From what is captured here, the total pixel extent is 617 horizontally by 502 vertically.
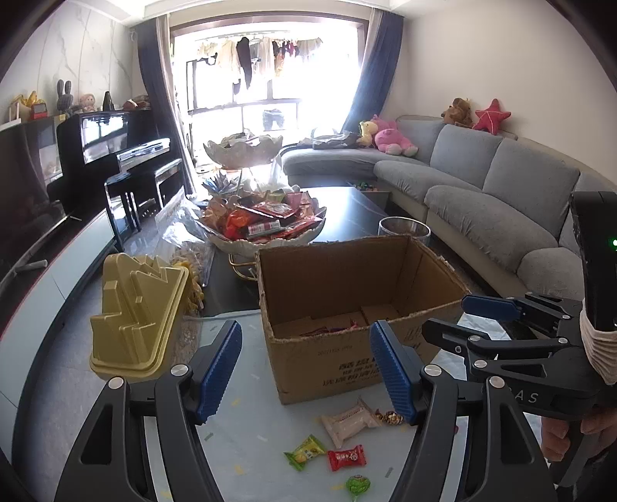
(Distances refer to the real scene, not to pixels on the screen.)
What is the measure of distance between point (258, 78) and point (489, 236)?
123.35 inches

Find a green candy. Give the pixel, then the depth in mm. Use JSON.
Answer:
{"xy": [306, 458], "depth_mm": 199}

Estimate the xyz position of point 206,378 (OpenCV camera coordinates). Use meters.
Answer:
(-0.035, 0.041, 0.072)

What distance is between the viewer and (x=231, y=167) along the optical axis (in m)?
0.48

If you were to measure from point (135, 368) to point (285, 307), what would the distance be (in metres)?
0.23

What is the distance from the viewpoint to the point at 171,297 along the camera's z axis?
28.9 cm

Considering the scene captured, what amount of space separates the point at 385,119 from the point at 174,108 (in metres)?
2.39

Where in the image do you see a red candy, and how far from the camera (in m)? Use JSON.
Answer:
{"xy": [347, 458], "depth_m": 0.197}

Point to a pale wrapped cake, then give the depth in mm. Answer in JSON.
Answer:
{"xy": [348, 418], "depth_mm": 230}

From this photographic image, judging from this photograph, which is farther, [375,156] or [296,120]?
[296,120]

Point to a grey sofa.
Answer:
(501, 201)

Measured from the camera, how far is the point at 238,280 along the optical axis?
49.6 centimetres

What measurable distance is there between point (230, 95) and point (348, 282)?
4.13 meters

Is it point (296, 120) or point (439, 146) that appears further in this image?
point (296, 120)

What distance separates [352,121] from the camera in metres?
2.30

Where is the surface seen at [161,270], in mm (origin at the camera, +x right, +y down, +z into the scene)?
(-209, 12, 298)

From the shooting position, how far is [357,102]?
7.156 feet

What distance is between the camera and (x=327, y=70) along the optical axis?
8.346 ft

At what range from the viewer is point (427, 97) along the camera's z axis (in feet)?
6.06

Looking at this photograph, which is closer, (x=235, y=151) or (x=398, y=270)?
(x=398, y=270)

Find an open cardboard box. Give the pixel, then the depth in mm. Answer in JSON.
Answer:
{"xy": [347, 359], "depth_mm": 221}

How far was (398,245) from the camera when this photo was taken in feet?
1.11
